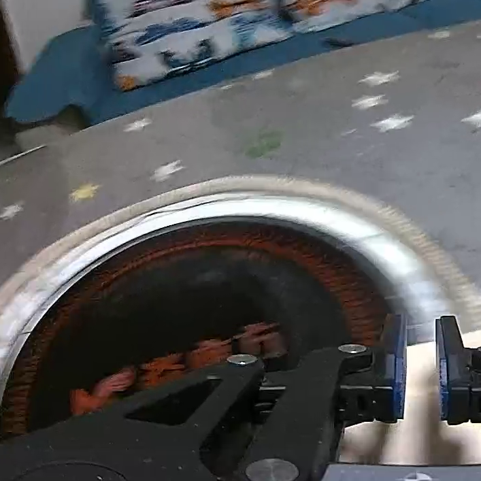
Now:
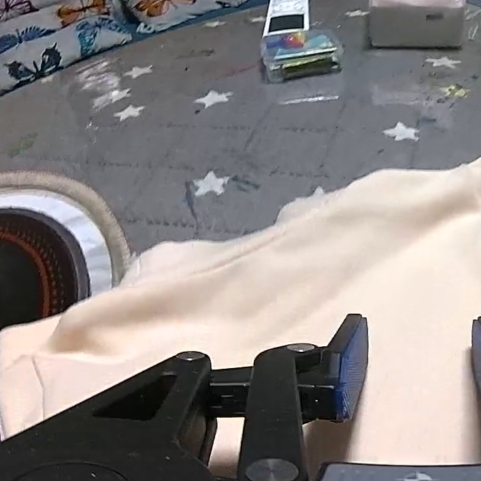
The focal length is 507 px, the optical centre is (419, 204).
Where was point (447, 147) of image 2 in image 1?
out of view
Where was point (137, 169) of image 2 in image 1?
[435, 188]
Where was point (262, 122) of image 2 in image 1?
out of view
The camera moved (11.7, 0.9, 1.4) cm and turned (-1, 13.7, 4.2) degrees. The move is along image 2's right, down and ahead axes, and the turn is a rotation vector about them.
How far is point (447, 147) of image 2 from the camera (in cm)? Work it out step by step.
Same point in image 1: out of view, so can't triangulate
Depth ≈ 31.6 cm
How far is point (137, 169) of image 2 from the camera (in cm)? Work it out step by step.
Same point in image 1: (435, 188)
Lens distortion: too large to triangulate
Depth ≈ 28.9 cm
